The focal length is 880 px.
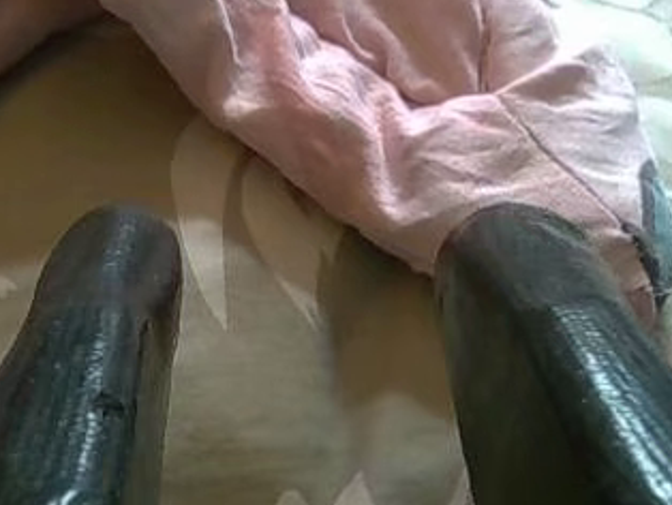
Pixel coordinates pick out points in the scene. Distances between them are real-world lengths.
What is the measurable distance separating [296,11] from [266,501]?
11.9 cm

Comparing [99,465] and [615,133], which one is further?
[615,133]

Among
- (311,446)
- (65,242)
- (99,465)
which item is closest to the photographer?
(99,465)

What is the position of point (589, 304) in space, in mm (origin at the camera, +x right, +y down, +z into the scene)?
(21, 4, 74)

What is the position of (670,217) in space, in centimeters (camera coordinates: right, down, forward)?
(7.2, -0.8, 19.6)

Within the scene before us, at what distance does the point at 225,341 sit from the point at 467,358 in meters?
0.10

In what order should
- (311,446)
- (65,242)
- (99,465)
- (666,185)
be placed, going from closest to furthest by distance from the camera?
(99,465) < (65,242) < (311,446) < (666,185)

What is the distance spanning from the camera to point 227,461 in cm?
18.1

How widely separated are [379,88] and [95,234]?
0.13 m

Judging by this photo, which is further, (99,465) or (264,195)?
(264,195)

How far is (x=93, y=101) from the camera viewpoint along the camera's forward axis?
219mm

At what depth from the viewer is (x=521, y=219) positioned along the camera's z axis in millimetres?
93

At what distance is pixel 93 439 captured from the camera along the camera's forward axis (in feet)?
0.20

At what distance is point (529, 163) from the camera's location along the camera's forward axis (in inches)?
7.48

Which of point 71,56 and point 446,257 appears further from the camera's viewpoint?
point 71,56

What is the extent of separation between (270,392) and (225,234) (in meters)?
0.04

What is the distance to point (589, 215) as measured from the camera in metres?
0.18

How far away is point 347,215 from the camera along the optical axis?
19.5 cm

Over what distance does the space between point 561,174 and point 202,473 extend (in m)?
0.10

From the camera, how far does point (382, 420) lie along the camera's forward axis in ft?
0.61

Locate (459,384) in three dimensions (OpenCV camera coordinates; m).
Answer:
(0.014, 0.015, 0.101)

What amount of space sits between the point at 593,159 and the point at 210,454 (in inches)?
4.08

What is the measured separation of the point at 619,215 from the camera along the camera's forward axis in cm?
18.5
